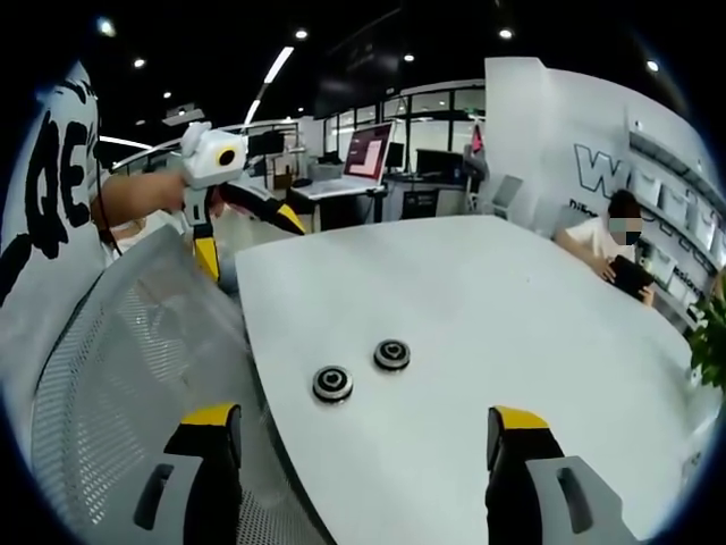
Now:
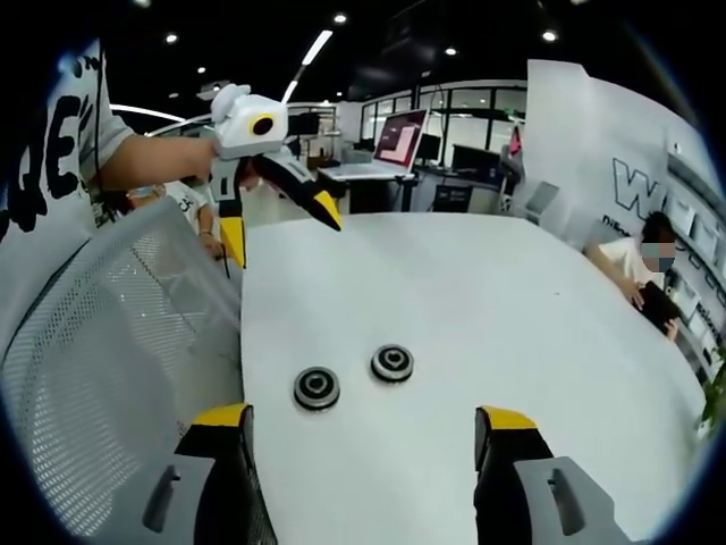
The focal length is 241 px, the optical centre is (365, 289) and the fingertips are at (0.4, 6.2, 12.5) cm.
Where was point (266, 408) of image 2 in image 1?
[288, 406]
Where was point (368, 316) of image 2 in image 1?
[362, 318]
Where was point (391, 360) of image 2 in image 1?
[391, 351]
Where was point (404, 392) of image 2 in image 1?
[406, 379]
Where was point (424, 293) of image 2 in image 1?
[409, 294]
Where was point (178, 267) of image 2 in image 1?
[184, 289]
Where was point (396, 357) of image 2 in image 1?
[395, 349]
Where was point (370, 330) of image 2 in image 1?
[366, 328]
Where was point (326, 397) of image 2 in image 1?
[341, 390]
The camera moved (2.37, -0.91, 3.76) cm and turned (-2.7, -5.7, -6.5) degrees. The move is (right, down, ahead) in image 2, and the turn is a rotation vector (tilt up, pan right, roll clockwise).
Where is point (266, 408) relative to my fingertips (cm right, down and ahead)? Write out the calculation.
In image 1: (288, 406)
Lens distortion: too large to triangulate
Depth by eye: about 19.2 cm
Right of the camera: about -9.3 cm
Down from the camera: about 11.1 cm
Offset = (right, down, depth) - fingertips = (-9.3, 11.1, 19.2) - (0.4, 6.2, 12.5) = (-9.7, 4.9, 6.7) cm
If I closed now, would that point be between the fingertips? no
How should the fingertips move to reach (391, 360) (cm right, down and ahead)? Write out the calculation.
In image 1: (391, 351)
Lens distortion: small
Without the rotation = (391, 351) rotated by (2.7, 5.7, 6.5) degrees = (408, 344)
Disparity in x = 408 - 391 = 17 px
Pixels from centre = 408 - 365 = 43 px
Depth = (focal length * move right - pixels from centre * move ahead) / disparity = (241 * 2.37 - 43 * 3.76) / 17 = (571.17 - 161.68) / 17 = 409.49 / 17 = 24.1 cm
Right of the camera: about 2.8 cm
Down from the camera: about 7.3 cm
Offset = (right, down, depth) - fingertips = (2.8, 7.3, 24.1) - (0.4, 6.2, 12.5) = (2.4, 1.1, 11.6) cm
If I closed now, would that point be between the fingertips? no
